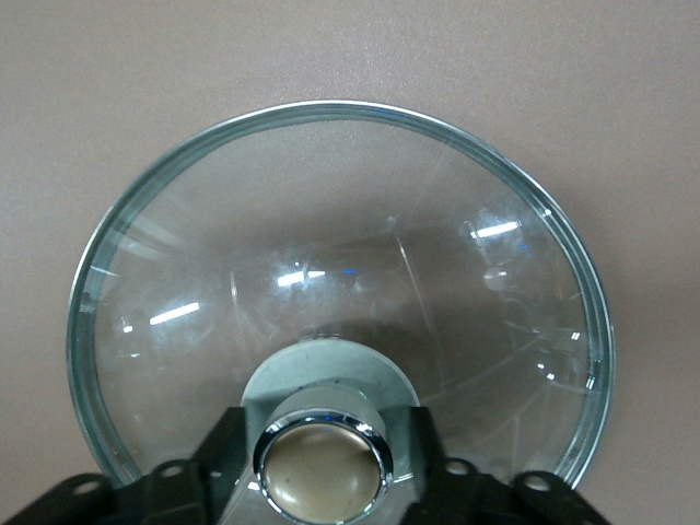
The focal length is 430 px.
How far back from the lens is the knob @ <323, 466>? In centimetres, please. Round it.
14 cm

distance from camera to the spot at pixel <406, 211>? In centimetres, please. Round it.
17 cm

I'd like to know how much farther the spot at pixel <147, 471> is than the spot at pixel <152, 118> from where the camera is. In centimetres, please. Round it.
4 cm

how about the spot at pixel <584, 442>, is it farther than 10 cm from the camera
yes

Compute the norm of the vector from the knob @ <323, 466> to the spot at pixel <584, 442>. In centimetres, please. Round it.
13 cm

Length of the straight line joining the spot at pixel <646, 430> and the spot at pixel <147, 471>? In centimetres, please. Round it.
24 cm

